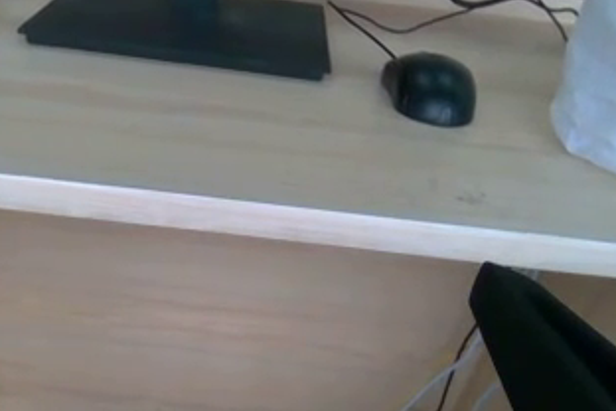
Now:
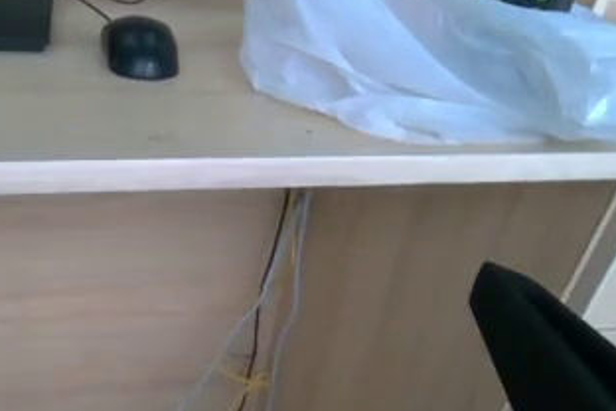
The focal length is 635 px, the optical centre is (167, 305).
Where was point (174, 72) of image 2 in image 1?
[468, 119]
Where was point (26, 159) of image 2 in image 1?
[335, 209]
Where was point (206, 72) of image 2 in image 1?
[504, 123]
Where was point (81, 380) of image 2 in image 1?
[253, 404]
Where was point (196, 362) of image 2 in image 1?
[374, 409]
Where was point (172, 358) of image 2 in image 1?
[350, 400]
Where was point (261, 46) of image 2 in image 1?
[588, 103]
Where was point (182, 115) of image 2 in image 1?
[492, 175]
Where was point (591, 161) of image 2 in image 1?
out of view
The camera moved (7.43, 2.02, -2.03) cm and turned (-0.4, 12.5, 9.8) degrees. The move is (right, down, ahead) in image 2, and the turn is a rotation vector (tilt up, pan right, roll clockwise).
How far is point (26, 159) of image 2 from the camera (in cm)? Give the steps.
Same point in image 1: (335, 209)
Lens distortion: small
Corrected for the turn = (335, 209) rotated by (0.4, -12.5, -9.8) degrees = (175, 193)
Shift in x = 175 - 26 = 149 px
Pixels from centre = 175 - 167 = 8 px
Depth = (focal length * move right - pixels from centre * move ahead) / shift = (635 * 7.43 - 8 * (-2.03)) / 149 = (4718.05 - (-16.24)) / 149 = 4734.29 / 149 = 31.8 cm
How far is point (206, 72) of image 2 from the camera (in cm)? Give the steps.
Same point in image 1: (504, 123)
Lens distortion: too large to triangulate
Estimated depth ≈ 45.3 cm
